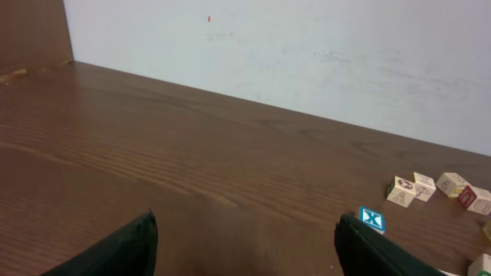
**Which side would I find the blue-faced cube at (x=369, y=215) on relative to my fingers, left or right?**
right

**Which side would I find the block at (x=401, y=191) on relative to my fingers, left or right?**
right

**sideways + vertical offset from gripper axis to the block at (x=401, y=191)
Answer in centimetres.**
right by 22.9 centimetres and down by 16.0 centimetres

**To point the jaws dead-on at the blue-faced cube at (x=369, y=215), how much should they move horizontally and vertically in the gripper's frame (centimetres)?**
right by 15.0 centimetres and down by 14.7 centimetres

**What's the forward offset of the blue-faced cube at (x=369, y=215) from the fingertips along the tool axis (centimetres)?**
roughly 16.2 centimetres

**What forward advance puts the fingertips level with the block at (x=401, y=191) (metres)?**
roughly 0.225 metres

